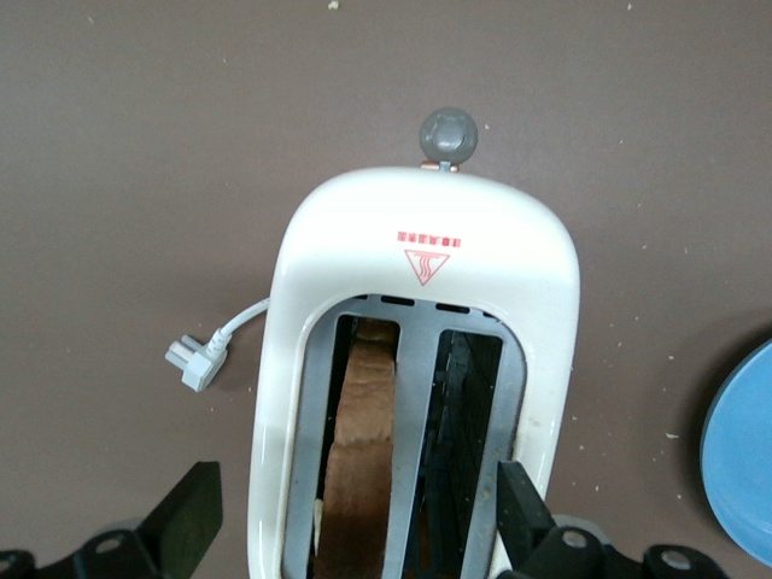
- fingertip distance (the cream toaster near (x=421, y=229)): 3.6in
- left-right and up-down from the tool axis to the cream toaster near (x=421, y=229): 0.9in right and 3.4in up
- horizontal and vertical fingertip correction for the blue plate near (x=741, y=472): 10.6in right and 3.3in down
